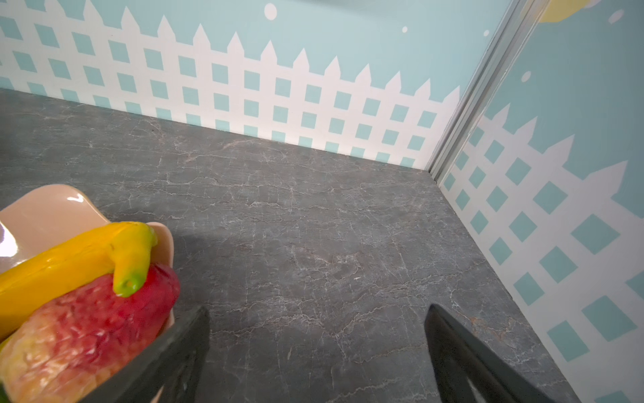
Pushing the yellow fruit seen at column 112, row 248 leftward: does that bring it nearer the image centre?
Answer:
No.
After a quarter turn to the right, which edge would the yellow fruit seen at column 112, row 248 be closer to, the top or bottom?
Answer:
Top.
